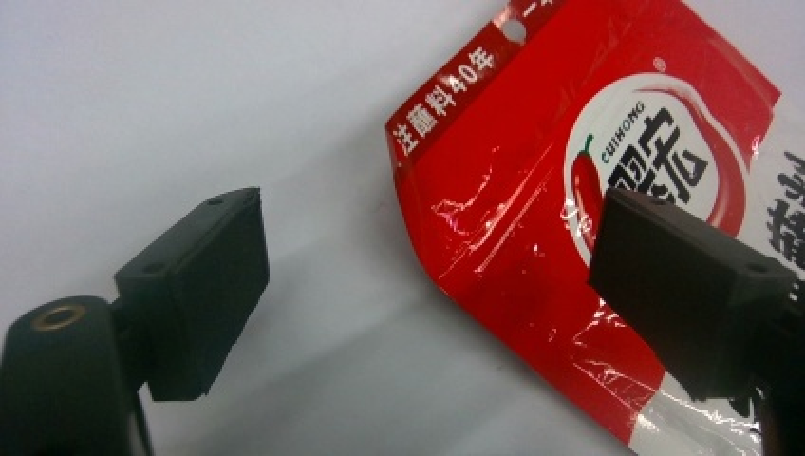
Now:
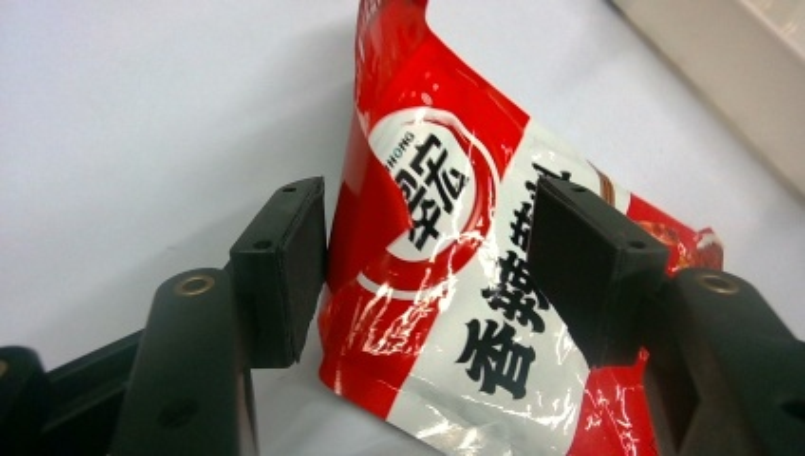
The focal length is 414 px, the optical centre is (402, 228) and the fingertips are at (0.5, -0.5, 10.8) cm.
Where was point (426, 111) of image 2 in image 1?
[659, 78]
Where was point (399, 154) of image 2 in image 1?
[628, 127]
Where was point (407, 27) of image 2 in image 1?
out of view
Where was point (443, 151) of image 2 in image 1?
[674, 129]
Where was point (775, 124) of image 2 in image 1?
out of view
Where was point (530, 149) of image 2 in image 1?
[781, 134]
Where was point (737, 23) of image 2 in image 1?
out of view
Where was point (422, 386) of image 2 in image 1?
[673, 411]
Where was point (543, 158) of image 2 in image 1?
[796, 146]
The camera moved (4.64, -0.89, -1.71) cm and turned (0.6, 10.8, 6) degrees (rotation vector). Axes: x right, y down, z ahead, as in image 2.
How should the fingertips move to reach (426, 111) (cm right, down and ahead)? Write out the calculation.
Same point in image 1: (659, 78)
Lens distortion: small
Corrected for the turn = (659, 78) rotated by (-0.6, -10.8, -6) degrees = (546, 76)
Shift in x = 546 - 426 = 120 px
Pixels from centre = 546 - 402 = 144 px
Depth = (focal length × move right - pixels from centre × move ahead) / shift = (414 × 4.64 - 144 × (-1.71)) / 120 = (1920.96 - (-246.24)) / 120 = 2167.2 / 120 = 18.1 cm
Right of the camera = (x - centre x) × depth / focal length = (426 - 402) × 18.1 / 414 = 1.0 cm
Down from the camera = (y - centre y) × depth / focal length = (111 - 228) × 18.1 / 414 = -5.1 cm
Offset = (right, down, depth) - fingertips = (1.0, -5.1, 18.1) - (0.5, -0.5, 10.8) = (0.5, -4.6, 7.3) cm
Would closing now pinch that exact spot? no
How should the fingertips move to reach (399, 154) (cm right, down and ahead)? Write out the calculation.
Same point in image 1: (628, 127)
Lens distortion: small
Corrected for the turn = (628, 127) rotated by (-0.6, -10.8, -6) degrees = (525, 122)
Shift in x = 525 - 399 = 126 px
Pixels from centre = 525 - 402 = 123 px
Depth = (focal length × move right - pixels from centre × move ahead) / shift = (414 × 4.64 - 123 × (-1.71)) / 126 = (1920.96 - (-210.33)) / 126 = 2131.29 / 126 = 16.9 cm
Right of the camera = (x - centre x) × depth / focal length = (399 - 402) × 16.9 / 414 = -0.1 cm
Down from the camera = (y - centre y) × depth / focal length = (154 - 228) × 16.9 / 414 = -3.0 cm
Offset = (right, down, depth) - fingertips = (-0.1, -3.0, 16.9) - (0.5, -0.5, 10.8) = (-0.6, -2.5, 6.1) cm
Would closing now pinch that exact spot? no
